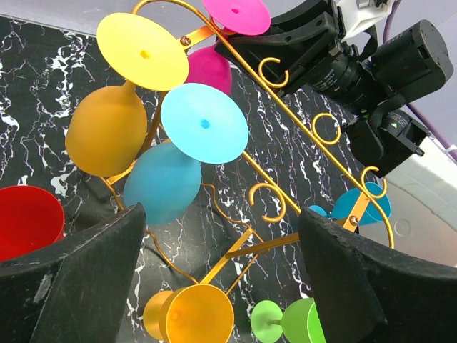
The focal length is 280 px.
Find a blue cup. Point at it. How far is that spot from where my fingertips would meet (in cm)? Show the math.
Where the fingertips would meet: pixel (219, 209), depth ≈ 14.9 cm
Blue cup: pixel (164, 180), depth ≈ 27.3 cm
Forward = object depth - fingertip depth = 27.3 - 14.9 = 12.4 cm
Right of the fingertips ≈ -5.5 cm
Down from the fingertips ≈ -1.2 cm
Total distance = sqrt(forward^2 + right^2 + down^2) = sqrt(12.4^2 + (-5.5)^2 + (-1.2)^2) = 13.6 cm
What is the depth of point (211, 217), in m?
0.565
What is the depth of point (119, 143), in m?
0.294
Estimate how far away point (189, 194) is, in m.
0.290
